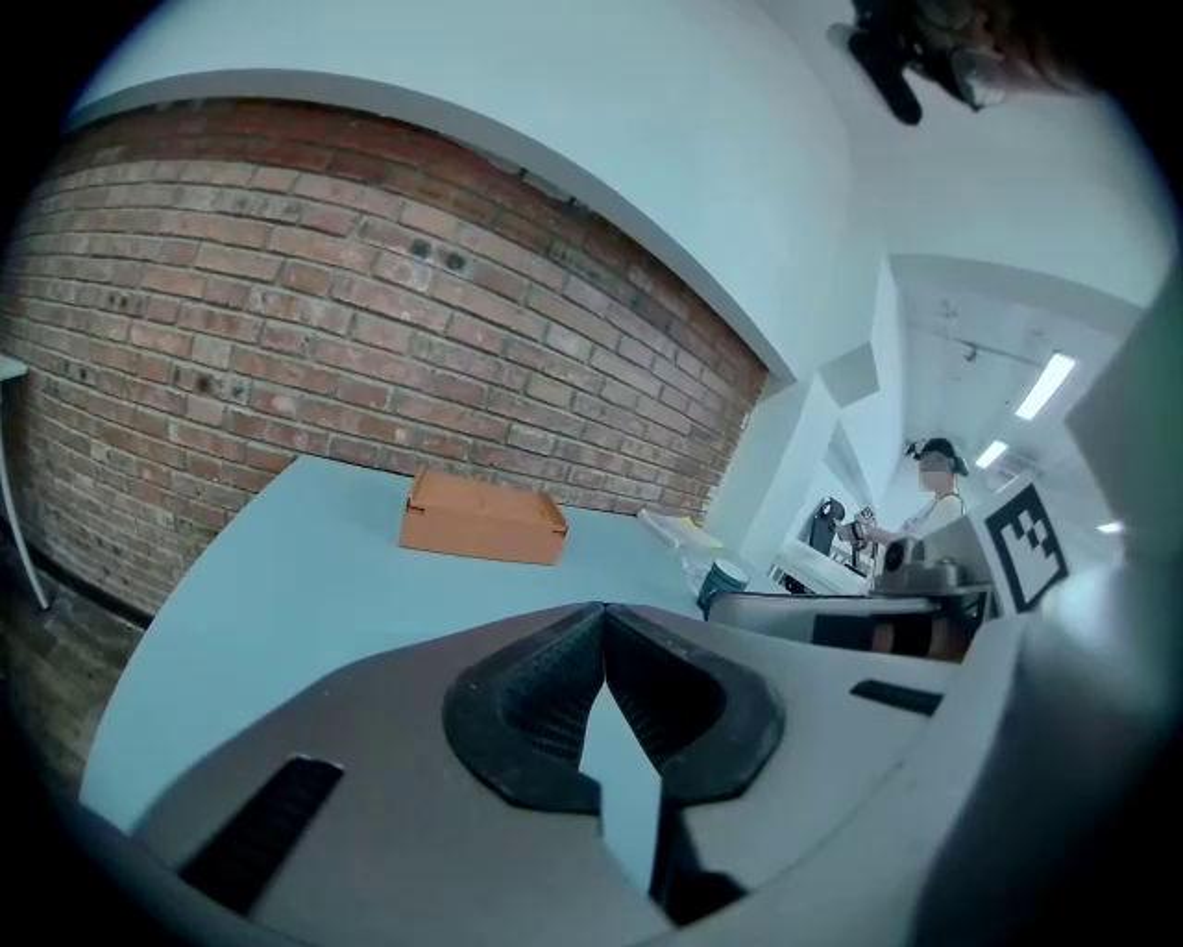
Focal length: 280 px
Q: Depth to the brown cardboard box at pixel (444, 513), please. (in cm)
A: Approx. 33.8 centimeters
